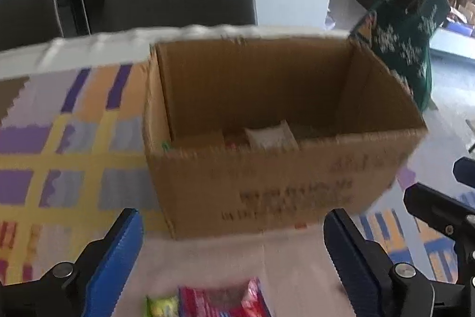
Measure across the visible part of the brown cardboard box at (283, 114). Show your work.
Actual size ≈ 19.5 cm
Edges: (277, 39), (292, 225)
Apparent size = √((292 - 277)² + (225 - 39)²) = 187 px
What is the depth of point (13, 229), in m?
0.272
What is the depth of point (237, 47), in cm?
28.6
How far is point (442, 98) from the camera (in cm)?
171.1
